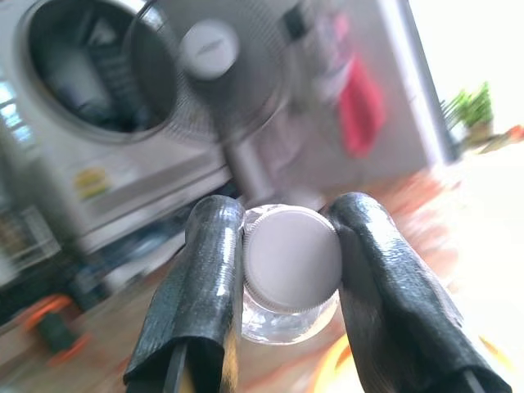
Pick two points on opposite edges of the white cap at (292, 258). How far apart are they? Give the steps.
True size ≈ 2.7 cm
Edge pixels: (292, 206), (292, 312)
Size in the image = 312 - 206 = 106 px
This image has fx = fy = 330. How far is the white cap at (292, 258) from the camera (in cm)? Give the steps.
Distance = focal length * true size / size in the image = 330 * 2.7 / 106 = 8.4 cm
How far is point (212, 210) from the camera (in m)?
0.087
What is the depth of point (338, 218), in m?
0.090
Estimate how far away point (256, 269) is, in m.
0.084
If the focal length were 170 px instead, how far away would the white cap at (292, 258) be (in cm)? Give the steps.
Distance = focal length * true size / size in the image = 170 * 2.7 / 106 = 4.3 cm
